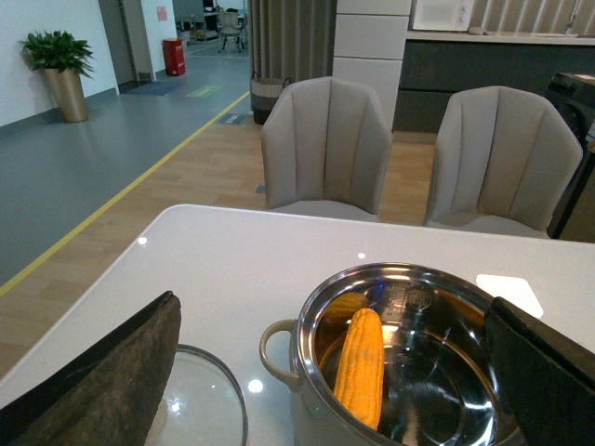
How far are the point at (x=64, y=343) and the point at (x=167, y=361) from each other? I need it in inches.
About 22 in.

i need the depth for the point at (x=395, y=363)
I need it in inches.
Its depth is about 18 in.

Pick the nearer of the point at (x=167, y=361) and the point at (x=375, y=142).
Should be the point at (x=167, y=361).

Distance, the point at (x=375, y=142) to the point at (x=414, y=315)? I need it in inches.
Looks like 38 in.

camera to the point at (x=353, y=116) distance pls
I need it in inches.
Around 53 in.

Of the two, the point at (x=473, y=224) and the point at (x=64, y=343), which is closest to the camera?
The point at (x=64, y=343), I think.

